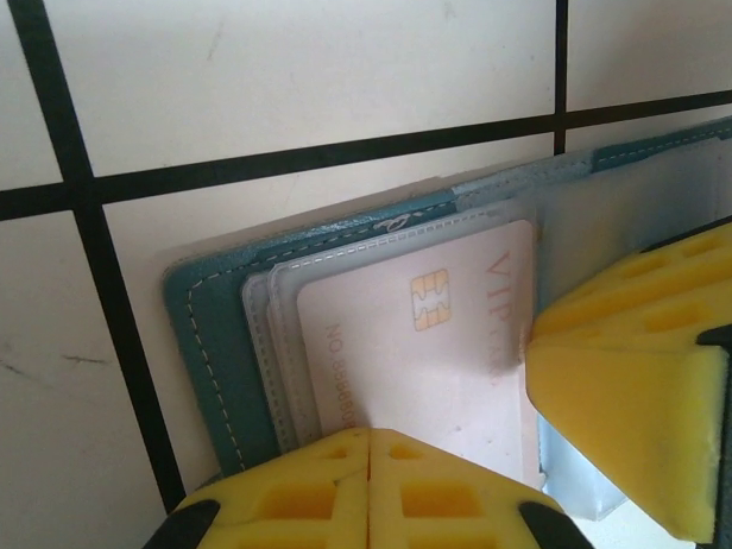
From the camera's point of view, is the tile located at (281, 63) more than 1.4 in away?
Yes.

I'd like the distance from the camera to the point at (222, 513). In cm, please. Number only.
6.0

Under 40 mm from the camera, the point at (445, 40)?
No.

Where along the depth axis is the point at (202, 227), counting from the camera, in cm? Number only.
7.6

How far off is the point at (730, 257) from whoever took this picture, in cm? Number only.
9.3

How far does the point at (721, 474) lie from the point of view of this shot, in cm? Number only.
7.0

